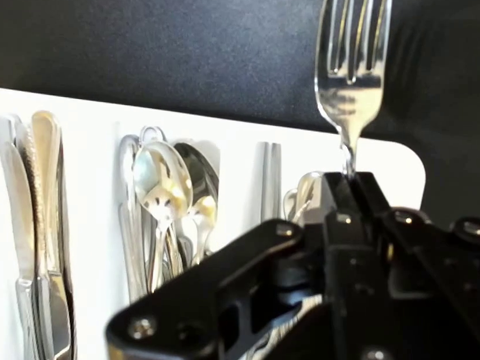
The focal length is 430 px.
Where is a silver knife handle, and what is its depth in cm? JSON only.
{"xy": [24, 285], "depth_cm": 31.6}
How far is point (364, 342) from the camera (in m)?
0.072
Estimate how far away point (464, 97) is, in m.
0.230
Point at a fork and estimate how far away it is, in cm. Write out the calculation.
Pixel: (349, 79)
Edge pixels: (315, 69), (384, 76)
Span in pixels = √((384 − 315)² + (76 − 69)²) = 69 px
True span ≈ 2.7 cm
Distance = focal length × true span / span in pixels = 430 × 2.7 / 69 = 16.8 cm
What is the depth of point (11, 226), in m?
0.309
